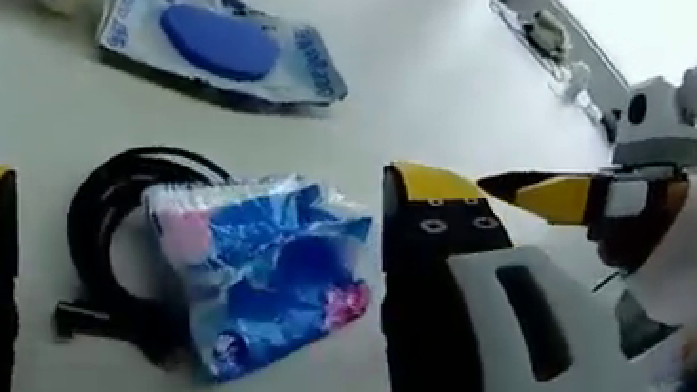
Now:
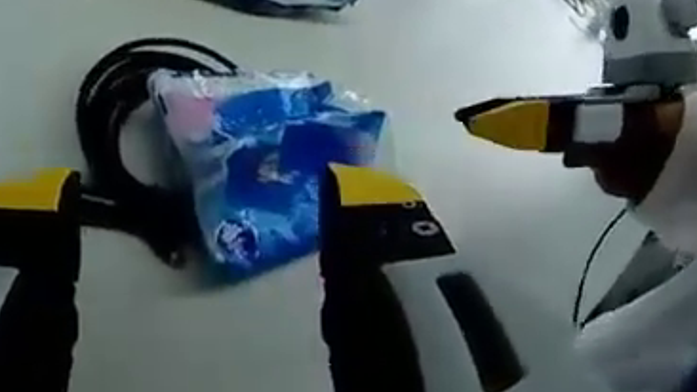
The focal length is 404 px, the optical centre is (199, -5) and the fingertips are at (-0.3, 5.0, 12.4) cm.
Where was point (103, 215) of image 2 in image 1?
[97, 327]
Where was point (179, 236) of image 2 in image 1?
[172, 343]
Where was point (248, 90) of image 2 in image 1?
[240, 199]
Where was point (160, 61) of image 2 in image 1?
[152, 170]
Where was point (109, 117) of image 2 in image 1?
[100, 224]
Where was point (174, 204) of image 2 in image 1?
[165, 312]
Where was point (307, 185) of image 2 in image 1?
[296, 291]
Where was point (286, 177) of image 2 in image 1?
[276, 289]
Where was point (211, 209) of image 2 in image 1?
[207, 328]
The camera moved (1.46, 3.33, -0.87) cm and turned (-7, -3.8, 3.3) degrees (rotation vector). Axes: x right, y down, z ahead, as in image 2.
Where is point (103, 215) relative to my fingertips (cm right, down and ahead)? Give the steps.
In image 1: (97, 327)
Lens distortion: too large to triangulate
Depth ≈ 15.6 cm
Right of the camera ≈ -4.2 cm
Down from the camera ≈ 9.8 cm
Offset = (right, down, depth) - fingertips = (-4.2, 9.8, 15.6) - (-0.3, 5.0, 12.4) = (-3.9, 4.8, 3.2) cm
Would the fingertips close on that exact spot? no
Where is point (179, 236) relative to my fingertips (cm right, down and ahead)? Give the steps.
In image 1: (172, 343)
Lens distortion: significant, but it mostly cancels in the depth
With the camera's turn undone = (172, 343) rotated by (7, 3.8, -3.3) degrees = (217, 265)
Parallax in x = 217 - 179 = 38 px
Pixels from centre = 217 - 199 = 18 px
Depth = (focal length · move right - pixels from centre · move ahead) / parallax = (404 · 1.46 - 18 · (-0.87)) / 38 = (589.84 - (-15.66)) / 38 = 605.5 / 38 = 15.9 cm
Right of the camera ≈ -0.9 cm
Down from the camera ≈ 10.9 cm
Offset = (right, down, depth) - fingertips = (-0.9, 10.9, 15.9) - (-0.3, 5.0, 12.4) = (-0.6, 5.9, 3.5) cm
Would the fingertips close on that exact spot? no
